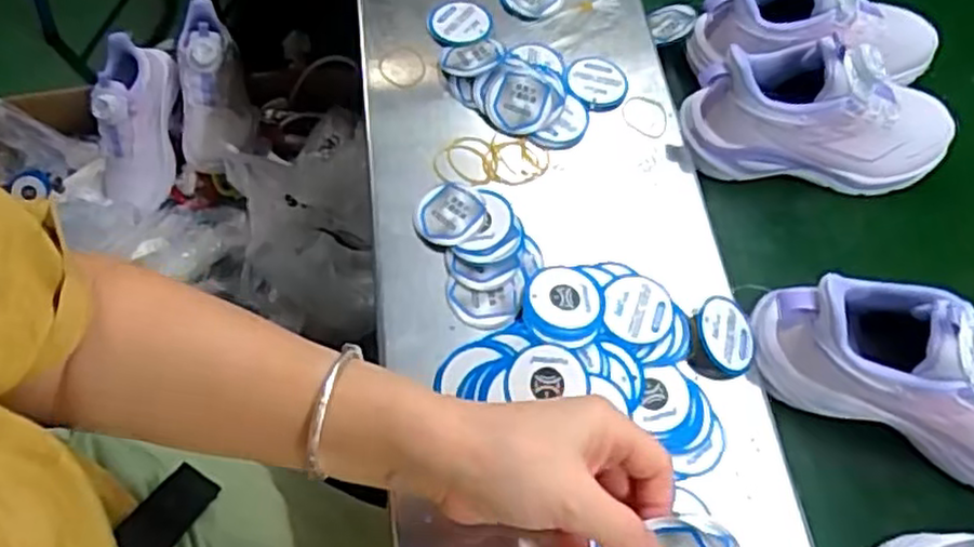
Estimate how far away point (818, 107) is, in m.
0.509
